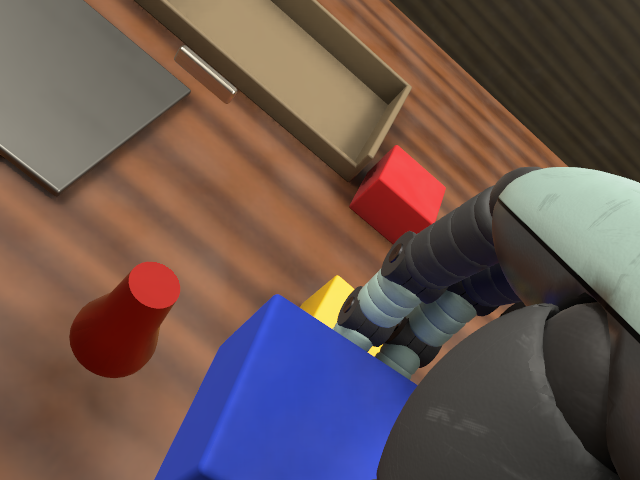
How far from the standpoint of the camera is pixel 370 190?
0.425 metres

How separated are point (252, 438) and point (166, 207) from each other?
22.8 centimetres

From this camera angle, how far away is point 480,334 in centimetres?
8.2

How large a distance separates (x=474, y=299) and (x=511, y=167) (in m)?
0.536

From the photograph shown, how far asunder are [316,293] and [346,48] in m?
0.293

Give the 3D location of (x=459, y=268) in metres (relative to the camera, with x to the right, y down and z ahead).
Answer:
(0.035, 0.007, 0.142)

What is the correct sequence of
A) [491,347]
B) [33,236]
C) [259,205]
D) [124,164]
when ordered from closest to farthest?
1. [491,347]
2. [33,236]
3. [124,164]
4. [259,205]

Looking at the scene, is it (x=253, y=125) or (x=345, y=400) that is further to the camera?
(x=253, y=125)

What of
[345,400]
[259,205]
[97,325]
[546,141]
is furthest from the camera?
[546,141]

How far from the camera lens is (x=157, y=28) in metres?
0.426

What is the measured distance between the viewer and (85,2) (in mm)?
383

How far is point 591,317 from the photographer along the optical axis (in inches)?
2.89

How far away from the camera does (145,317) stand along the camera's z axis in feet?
0.695

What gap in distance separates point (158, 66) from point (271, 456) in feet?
1.062

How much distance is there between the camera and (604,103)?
5.910 feet

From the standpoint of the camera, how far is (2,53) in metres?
0.321

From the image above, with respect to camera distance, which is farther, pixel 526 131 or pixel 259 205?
pixel 526 131

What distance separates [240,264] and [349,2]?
1.395 ft

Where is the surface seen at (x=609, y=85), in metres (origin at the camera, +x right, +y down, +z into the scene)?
(0.905, -0.483, 1.765)

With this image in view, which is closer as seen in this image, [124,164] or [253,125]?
[124,164]

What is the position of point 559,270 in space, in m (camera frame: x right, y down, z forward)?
(0.036, 0.005, 0.084)

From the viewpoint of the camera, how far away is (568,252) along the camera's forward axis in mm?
84

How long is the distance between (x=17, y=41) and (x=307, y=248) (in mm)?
217
